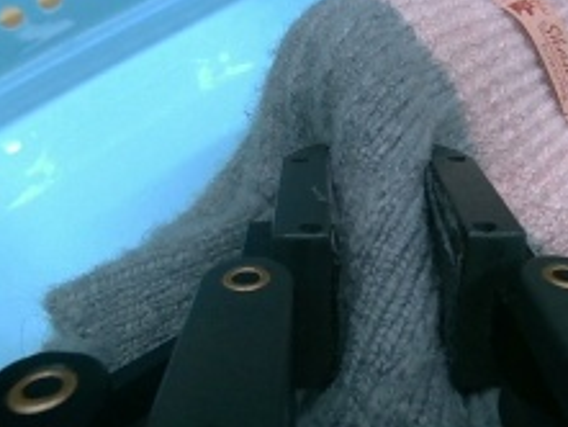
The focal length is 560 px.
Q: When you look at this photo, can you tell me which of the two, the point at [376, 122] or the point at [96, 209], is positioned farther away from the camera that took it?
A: The point at [96, 209] is the farther one.
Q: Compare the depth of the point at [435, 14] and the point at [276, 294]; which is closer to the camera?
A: The point at [276, 294] is closer to the camera.
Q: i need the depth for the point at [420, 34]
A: It's roughly 4.4in from the lens.
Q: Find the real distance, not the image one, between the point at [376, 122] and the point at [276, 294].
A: I get 1.7in.
